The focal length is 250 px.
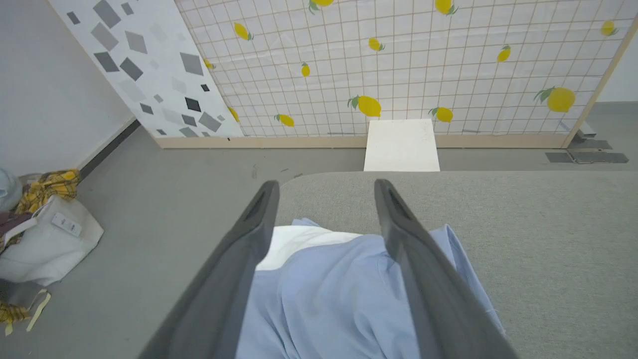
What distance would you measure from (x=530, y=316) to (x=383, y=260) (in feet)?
0.542

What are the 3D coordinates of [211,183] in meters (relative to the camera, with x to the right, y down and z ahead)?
(-0.461, 0.059, 1.048)

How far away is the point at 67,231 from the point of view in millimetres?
825

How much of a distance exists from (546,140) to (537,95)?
20.2cm

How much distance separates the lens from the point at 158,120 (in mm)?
1126

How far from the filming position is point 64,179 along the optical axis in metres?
0.837

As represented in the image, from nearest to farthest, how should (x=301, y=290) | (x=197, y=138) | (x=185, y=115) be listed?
1. (x=301, y=290)
2. (x=185, y=115)
3. (x=197, y=138)

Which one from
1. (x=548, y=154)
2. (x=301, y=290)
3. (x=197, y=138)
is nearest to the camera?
(x=301, y=290)

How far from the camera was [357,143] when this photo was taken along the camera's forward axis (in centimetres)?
100.0

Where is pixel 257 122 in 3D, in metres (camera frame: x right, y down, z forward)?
(-0.252, -0.199, 1.024)

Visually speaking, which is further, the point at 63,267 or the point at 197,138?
the point at 197,138

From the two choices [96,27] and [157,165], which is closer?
[96,27]

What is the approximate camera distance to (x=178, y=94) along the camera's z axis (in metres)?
0.987

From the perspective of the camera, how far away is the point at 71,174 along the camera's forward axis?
2.807 feet

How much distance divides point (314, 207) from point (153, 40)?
87.0cm

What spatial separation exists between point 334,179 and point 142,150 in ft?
4.437

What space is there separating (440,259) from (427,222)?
0.317 m

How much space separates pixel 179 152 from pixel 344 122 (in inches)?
34.72

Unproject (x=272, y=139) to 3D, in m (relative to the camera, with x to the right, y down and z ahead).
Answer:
(-0.199, -0.137, 1.079)

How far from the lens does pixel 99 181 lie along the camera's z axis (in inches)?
48.22

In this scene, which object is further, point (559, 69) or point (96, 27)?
point (96, 27)

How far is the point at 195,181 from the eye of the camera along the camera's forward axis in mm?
1077

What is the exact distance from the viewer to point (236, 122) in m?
1.042
